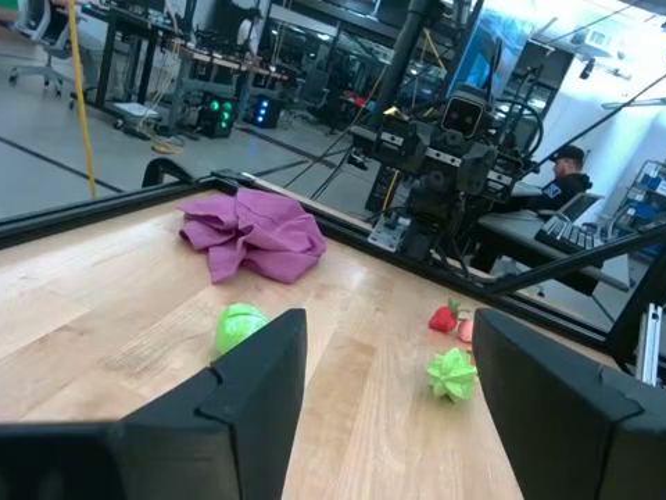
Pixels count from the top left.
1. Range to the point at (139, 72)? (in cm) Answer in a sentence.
Relative to the camera, the point at (139, 72) sits at a depth of 388 cm.
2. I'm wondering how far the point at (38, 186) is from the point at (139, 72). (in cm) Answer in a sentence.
The 3D distance between the point at (139, 72) and the point at (38, 186) comes to 188 cm.
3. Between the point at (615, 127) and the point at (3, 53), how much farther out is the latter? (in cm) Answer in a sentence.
Compared with the point at (615, 127), the point at (3, 53) is farther from the lens by 103 cm.
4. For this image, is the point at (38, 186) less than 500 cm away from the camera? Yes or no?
Yes
